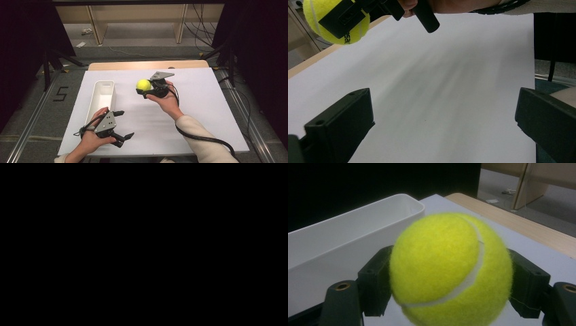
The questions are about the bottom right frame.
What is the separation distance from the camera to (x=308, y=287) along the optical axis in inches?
7.66

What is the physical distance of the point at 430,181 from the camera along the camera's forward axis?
4.348 ft

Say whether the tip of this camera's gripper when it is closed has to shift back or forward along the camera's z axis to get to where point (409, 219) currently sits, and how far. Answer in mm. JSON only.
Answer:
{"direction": "forward", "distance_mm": 122}

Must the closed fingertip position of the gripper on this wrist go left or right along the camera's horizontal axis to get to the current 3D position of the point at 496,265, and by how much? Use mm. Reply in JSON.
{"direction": "right", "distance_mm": 21}

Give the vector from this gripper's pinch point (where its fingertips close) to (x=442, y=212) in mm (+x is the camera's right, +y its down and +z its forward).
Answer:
(22, -100, 317)

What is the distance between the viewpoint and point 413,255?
0.066 metres

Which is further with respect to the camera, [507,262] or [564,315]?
[507,262]

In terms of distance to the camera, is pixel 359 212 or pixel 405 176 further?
pixel 405 176

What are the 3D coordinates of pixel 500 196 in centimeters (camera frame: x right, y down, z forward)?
(91.0, -62.8, 193.2)

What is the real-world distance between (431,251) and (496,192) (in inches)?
89.83

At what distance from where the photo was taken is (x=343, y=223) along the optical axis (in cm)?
26.3

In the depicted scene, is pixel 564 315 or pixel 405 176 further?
pixel 405 176

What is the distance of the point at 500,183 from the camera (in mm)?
2272

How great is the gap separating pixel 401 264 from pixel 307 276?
0.623 feet

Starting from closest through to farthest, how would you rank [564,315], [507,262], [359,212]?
[564,315] → [507,262] → [359,212]

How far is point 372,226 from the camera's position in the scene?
29.7 centimetres

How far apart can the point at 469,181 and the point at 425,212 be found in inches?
45.66

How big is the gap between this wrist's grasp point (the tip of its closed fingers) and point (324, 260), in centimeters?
16.7

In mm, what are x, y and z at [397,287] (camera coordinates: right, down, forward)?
(-16, 21, 71)

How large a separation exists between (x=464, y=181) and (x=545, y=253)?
1.299m

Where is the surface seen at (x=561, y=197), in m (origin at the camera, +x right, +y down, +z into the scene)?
(1.575, -0.572, 1.782)

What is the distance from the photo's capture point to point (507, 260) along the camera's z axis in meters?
0.072

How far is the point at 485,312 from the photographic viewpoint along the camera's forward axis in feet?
0.214

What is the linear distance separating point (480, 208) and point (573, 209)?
177.7 cm

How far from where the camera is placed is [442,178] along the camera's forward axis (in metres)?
1.373

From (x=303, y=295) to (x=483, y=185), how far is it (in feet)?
8.088

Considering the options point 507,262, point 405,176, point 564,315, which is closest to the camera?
point 564,315
